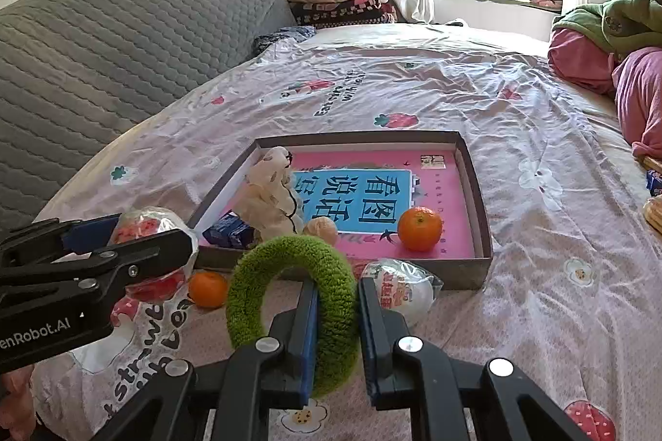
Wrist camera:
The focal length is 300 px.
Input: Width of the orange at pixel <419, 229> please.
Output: 0.039 m
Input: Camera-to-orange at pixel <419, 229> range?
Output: 0.245 m
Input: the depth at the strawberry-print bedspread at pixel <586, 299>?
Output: 0.192 m
